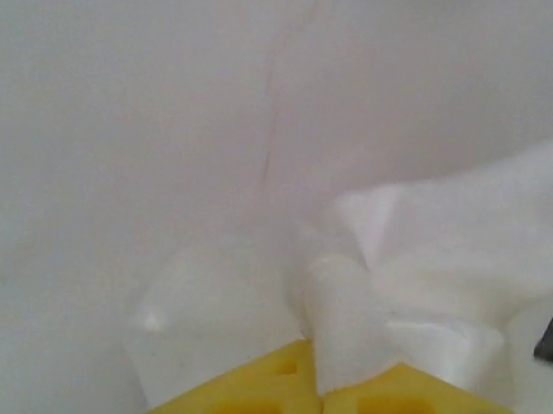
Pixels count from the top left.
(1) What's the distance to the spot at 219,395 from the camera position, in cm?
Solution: 7.4 cm
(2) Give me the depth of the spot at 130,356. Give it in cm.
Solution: 26.9 cm
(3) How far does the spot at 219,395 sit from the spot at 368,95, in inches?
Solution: 11.2 in
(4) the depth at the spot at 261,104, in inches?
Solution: 12.4 in
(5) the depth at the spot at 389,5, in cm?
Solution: 34.9 cm
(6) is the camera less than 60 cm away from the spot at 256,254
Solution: Yep
